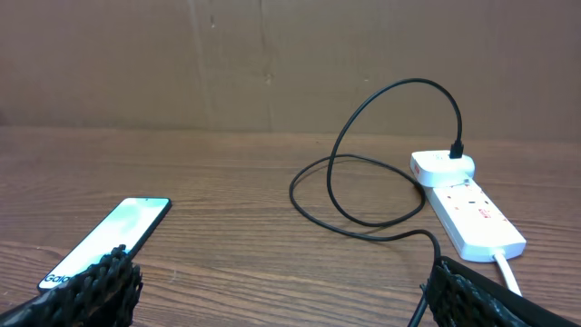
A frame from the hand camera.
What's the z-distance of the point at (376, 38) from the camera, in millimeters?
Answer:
522
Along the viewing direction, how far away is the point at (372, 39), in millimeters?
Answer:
524
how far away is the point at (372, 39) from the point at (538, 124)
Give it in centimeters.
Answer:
34.2
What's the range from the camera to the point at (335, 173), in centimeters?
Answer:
47.5
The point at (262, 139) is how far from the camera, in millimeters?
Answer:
612
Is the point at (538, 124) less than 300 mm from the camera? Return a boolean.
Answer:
False
